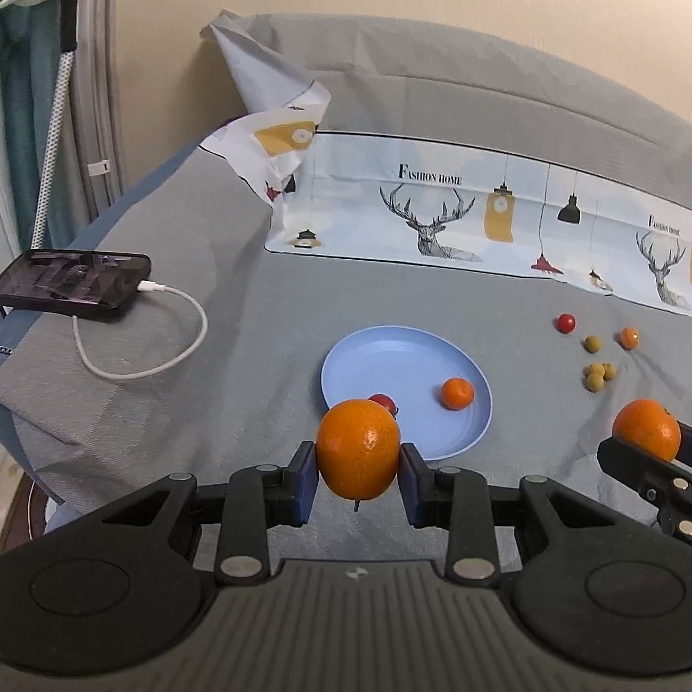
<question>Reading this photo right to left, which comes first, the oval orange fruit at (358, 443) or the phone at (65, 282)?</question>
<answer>the oval orange fruit</answer>
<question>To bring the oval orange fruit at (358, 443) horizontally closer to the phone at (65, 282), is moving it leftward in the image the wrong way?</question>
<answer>no</answer>
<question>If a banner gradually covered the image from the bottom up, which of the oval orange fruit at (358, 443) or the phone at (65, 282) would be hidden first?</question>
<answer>the oval orange fruit</answer>
